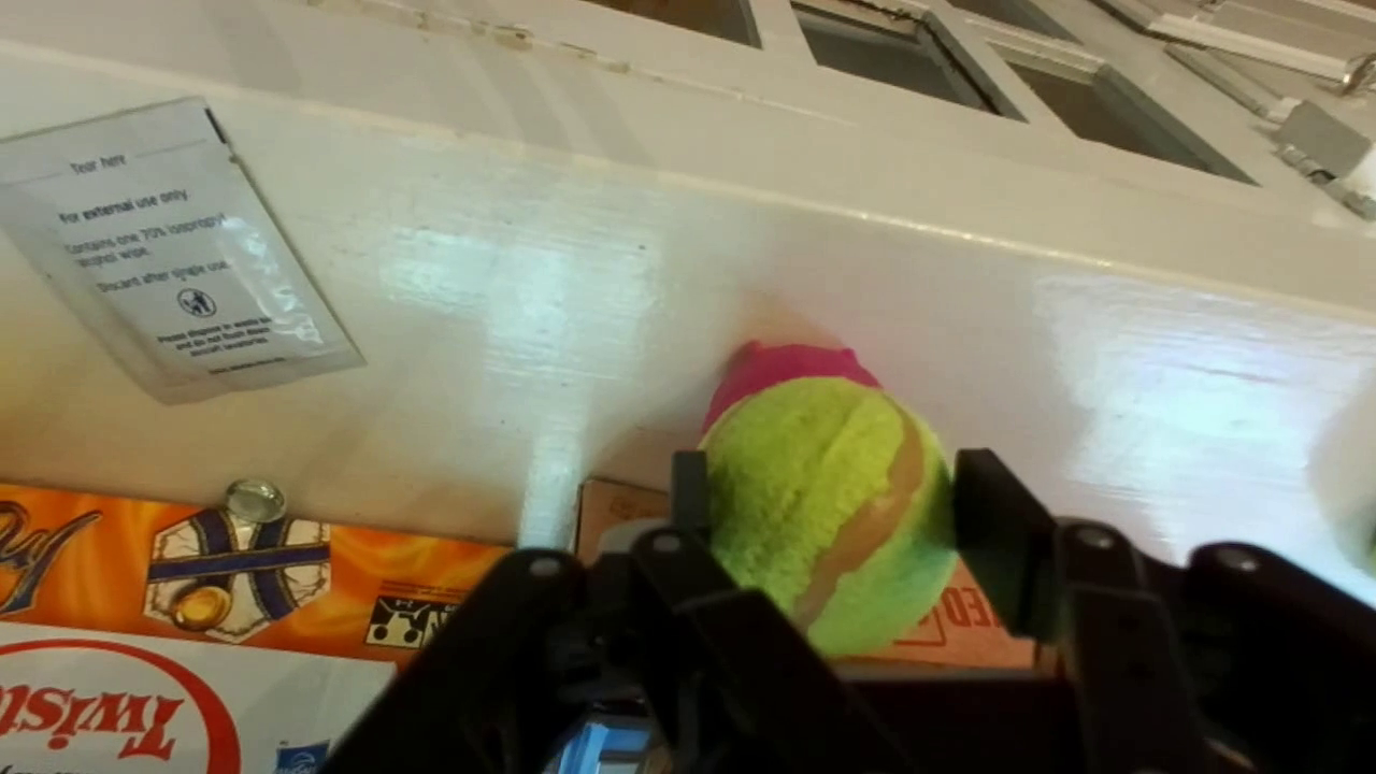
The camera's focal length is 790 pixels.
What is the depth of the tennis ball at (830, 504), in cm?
16.5
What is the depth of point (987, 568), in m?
0.147
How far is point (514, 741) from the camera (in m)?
0.097
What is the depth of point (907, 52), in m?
0.482
